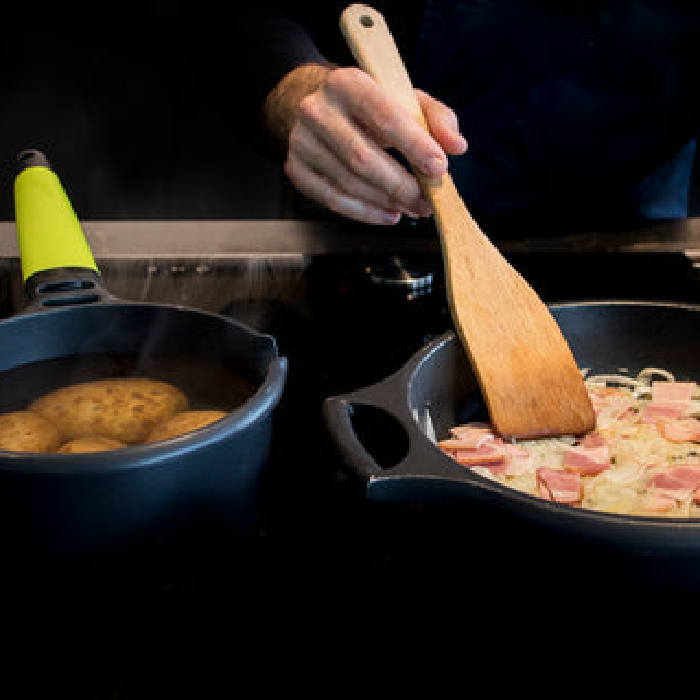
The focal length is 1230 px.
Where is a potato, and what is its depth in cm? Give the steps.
Position in the image: (110, 407)
Edge pixels: (31, 410), (189, 403)
Span in the image = √((189 − 31)² + (410 − 403)²) = 158 px
True span ≈ 9.2 cm
Depth = focal length × true span ÷ span in the image = 1230 × 9.2 ÷ 158 = 71.6 cm
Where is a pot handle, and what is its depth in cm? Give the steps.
Position in the image: (51, 239)
Edge pixels: (25, 152), (73, 305)
Span in the image = √((73 − 25)² + (305 − 152)²) = 160 px
True span ≈ 10.2 cm
Depth = focal length × true span ÷ span in the image = 1230 × 10.2 ÷ 160 = 78.4 cm
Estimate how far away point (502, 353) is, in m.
0.81
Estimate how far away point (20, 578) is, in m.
0.61
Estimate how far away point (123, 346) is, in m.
0.75
